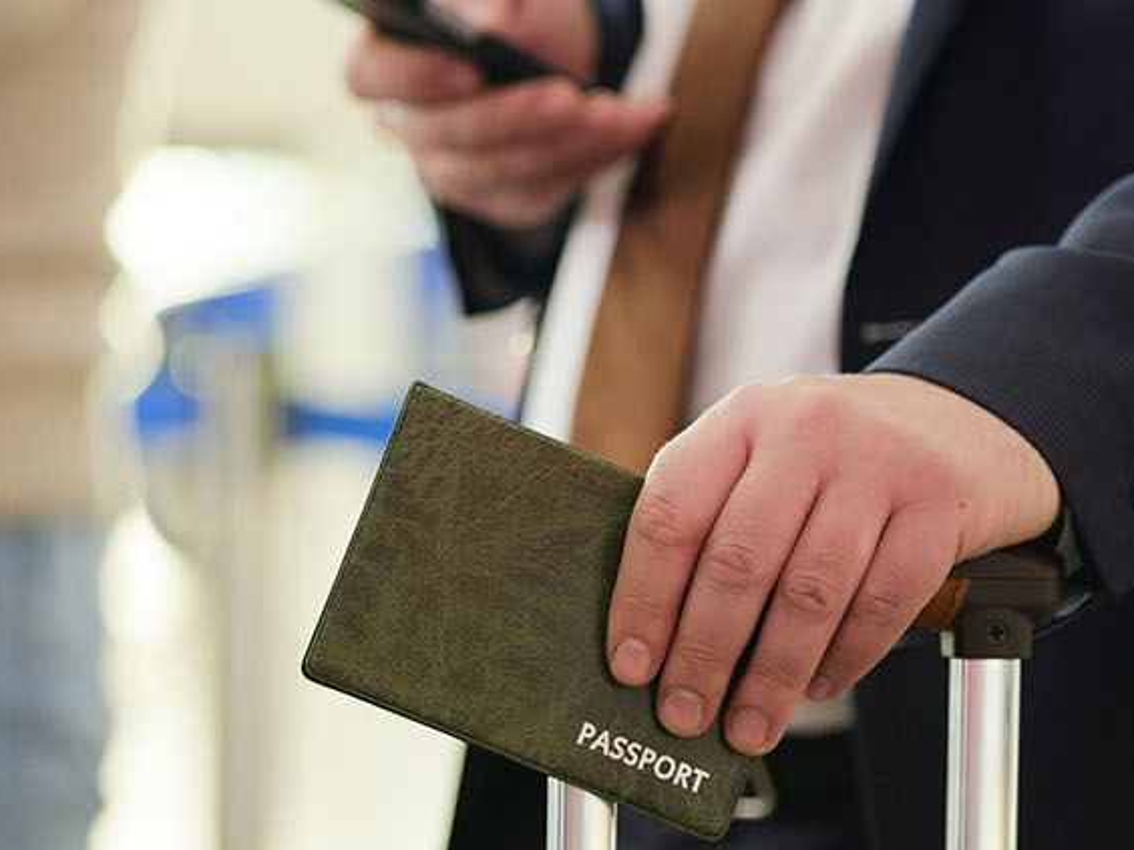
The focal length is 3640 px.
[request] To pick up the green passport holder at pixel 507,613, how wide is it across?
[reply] Approximately 3.8 inches.
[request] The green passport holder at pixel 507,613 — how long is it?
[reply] Approximately 5.9 inches.
